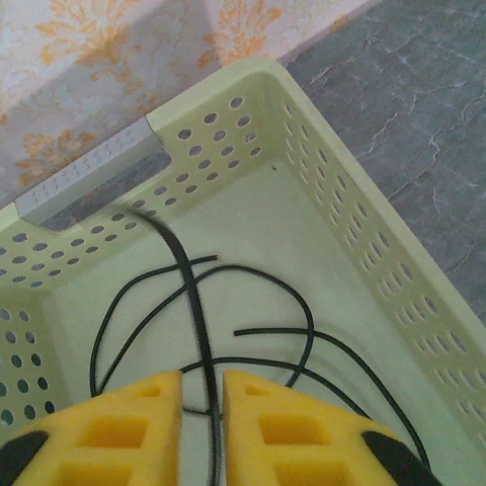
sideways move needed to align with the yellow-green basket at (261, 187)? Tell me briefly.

Roughly 3.6 centimetres right.

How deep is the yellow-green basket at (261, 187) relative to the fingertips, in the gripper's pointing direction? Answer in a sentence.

It's 16.8 centimetres.

